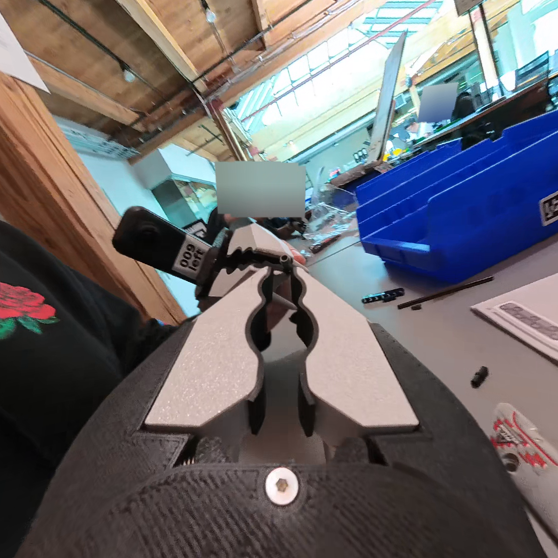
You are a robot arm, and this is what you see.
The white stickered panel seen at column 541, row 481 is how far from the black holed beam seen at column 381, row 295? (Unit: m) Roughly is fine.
About 0.25 m.
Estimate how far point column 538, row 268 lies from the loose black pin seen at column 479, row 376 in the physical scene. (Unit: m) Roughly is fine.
About 0.16 m.
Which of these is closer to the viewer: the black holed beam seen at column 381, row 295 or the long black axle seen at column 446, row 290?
The long black axle.
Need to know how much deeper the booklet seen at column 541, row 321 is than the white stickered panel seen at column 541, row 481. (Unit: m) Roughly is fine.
About 0.09 m.
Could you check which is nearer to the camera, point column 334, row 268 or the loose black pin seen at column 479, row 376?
The loose black pin seen at column 479, row 376.
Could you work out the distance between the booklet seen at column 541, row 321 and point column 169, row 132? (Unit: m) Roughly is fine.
About 5.73 m.
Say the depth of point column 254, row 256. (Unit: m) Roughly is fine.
About 0.19 m.
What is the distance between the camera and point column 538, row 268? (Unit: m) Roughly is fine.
About 0.26 m.
